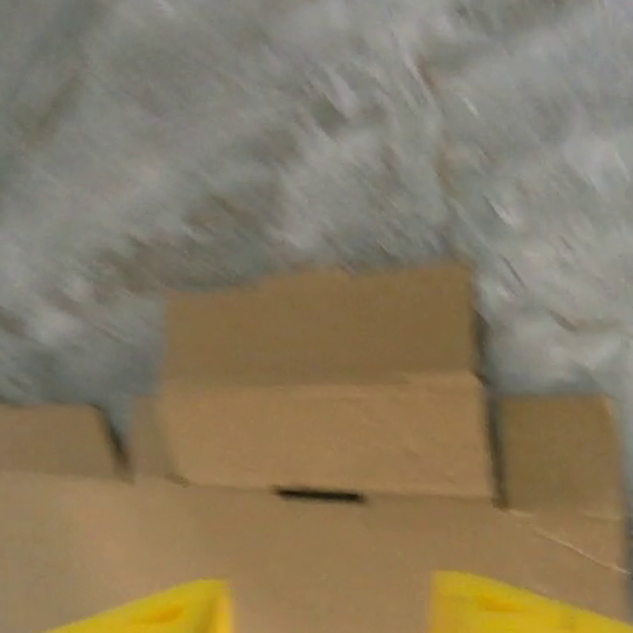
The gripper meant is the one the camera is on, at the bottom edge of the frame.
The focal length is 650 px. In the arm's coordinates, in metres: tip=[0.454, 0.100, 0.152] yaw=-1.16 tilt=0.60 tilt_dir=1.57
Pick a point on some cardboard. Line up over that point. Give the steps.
Cardboard: pixel (322, 437)
Spot straight below the gripper: (555, 392)
Gap right in the picture ≈ -0.085 m
Gap up in the picture ≈ -0.026 m
Picture right, in the arm's axes = (cos(yaw), sin(yaw)) = (cos(-1.16), sin(-1.16)) = (0.399, -0.917)
Picture up, in the arm's axes = (-sin(yaw), cos(yaw)) = (0.917, 0.399)
Move = gap right × picture right + gap up × picture up = -0.085 × (0.399, -0.917) + (-0.026) × (0.917, 0.399) = (-0.058, 0.068) m
Target = tip + move = (0.454, 0.100) + (-0.058, 0.068) = (0.396, 0.168) m
Distance to move = √((-0.058)² + 0.068²) = 0.089 m
Lined up to begin with (within 0.02 m)? 0.089 ≥ 0.02, so no
